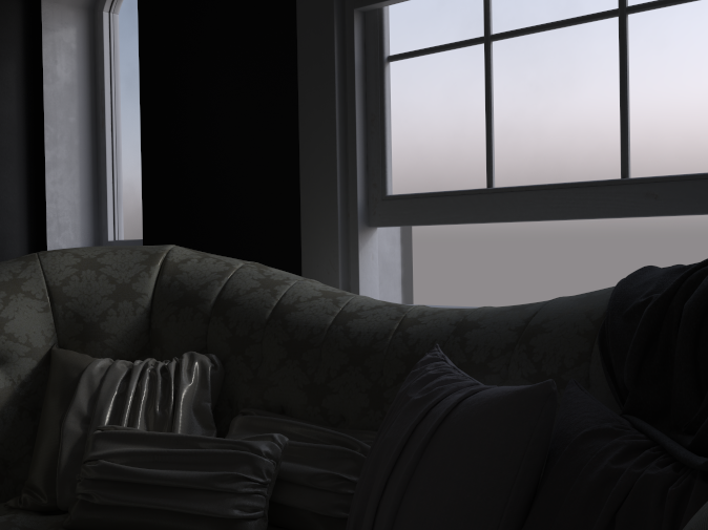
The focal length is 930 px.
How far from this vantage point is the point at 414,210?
2989 mm

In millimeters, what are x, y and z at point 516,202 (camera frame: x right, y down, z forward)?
(471, -184, 2737)

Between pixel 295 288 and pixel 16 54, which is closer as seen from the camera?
pixel 295 288

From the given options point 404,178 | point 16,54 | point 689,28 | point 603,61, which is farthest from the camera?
point 16,54

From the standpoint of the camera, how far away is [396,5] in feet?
10.0

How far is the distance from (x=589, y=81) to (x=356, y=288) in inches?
39.2

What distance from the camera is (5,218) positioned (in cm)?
457

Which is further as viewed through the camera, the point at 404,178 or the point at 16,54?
the point at 16,54

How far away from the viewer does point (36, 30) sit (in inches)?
183

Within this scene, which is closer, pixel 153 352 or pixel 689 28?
pixel 689 28

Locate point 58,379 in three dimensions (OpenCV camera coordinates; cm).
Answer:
(-82, 32, 254)

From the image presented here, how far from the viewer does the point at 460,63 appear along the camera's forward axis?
2887 mm

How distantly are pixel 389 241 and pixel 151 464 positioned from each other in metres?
1.50

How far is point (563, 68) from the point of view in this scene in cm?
265

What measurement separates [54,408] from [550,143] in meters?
1.57

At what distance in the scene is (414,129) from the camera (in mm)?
3015

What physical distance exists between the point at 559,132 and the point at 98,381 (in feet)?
4.79

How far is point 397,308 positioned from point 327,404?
0.32 metres

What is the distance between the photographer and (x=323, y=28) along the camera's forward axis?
3.12 m

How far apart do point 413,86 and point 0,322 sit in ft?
4.80

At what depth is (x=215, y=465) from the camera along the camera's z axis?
2101mm

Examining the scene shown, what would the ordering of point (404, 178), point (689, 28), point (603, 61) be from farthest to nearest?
point (404, 178)
point (603, 61)
point (689, 28)

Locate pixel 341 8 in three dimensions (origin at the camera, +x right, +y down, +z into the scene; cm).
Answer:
(-4, -86, 311)
